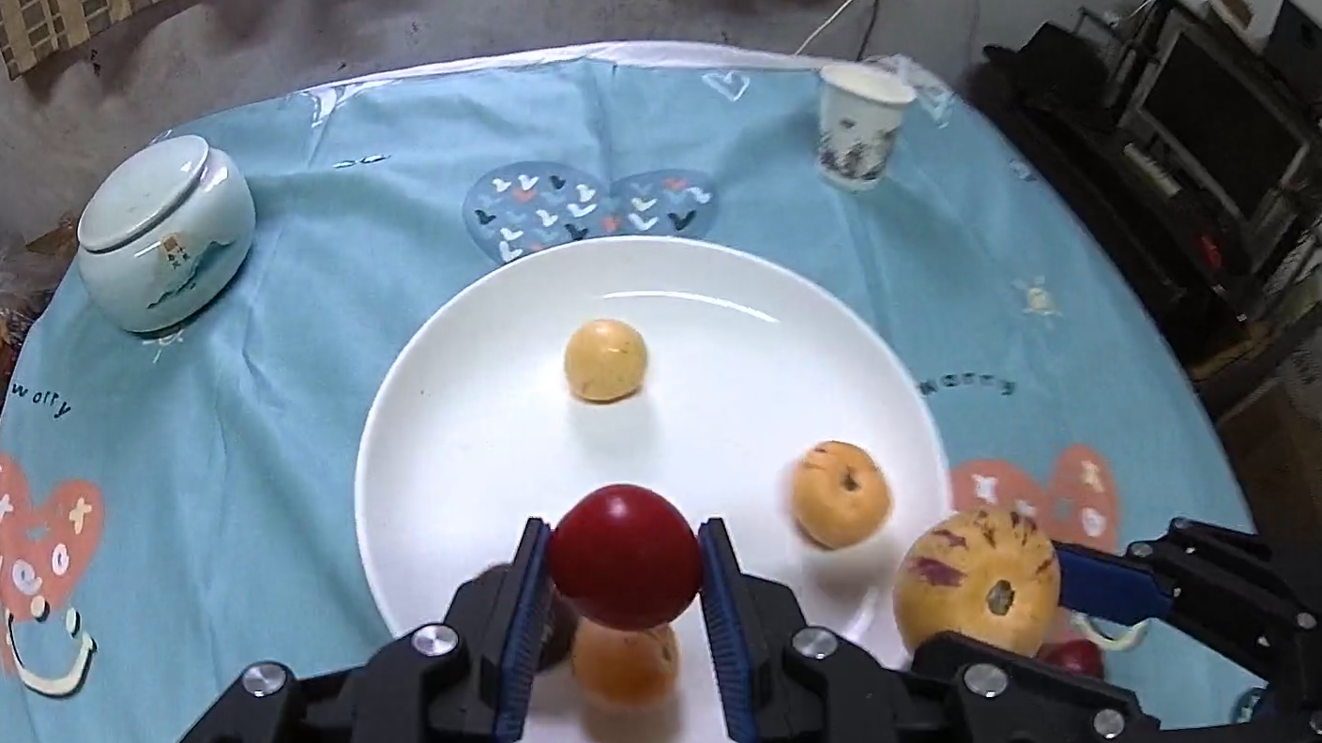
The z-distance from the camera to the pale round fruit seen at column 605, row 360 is 0.254 metres.
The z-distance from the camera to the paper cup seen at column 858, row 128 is 0.353 metres.
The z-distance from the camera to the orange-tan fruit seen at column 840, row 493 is 0.222 metres.
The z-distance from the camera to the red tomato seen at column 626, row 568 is 0.107 metres.
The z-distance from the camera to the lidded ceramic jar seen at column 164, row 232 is 0.248 metres.
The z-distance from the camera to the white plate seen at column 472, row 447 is 0.256 metres.
